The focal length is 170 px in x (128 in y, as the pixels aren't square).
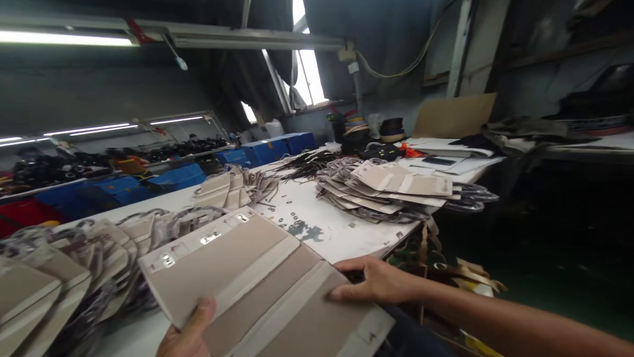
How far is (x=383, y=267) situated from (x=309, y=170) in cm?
111.8

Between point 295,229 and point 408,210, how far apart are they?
0.437 meters

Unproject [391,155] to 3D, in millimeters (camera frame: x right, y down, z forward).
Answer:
(534, -218, 1182)

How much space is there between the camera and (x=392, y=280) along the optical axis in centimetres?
23.6

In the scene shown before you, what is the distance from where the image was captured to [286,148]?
2720 millimetres

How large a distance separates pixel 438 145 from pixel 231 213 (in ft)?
4.485

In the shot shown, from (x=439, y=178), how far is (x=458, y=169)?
1.087 feet

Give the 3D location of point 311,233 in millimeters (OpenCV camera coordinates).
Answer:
(-21, 271, 608)

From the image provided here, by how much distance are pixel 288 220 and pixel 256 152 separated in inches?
85.11

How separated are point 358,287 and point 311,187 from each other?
31.63 inches

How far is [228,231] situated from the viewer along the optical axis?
12.20 inches

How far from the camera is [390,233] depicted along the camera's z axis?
517 millimetres

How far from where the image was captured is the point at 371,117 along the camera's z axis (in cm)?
164.7

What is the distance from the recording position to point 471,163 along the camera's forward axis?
89.1 centimetres

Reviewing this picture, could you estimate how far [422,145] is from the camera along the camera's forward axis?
1.218 metres

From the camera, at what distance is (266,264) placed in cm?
26.0

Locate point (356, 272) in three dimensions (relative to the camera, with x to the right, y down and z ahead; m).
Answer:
(0.062, 0.201, 0.256)

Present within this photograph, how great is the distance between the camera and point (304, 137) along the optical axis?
285.4cm
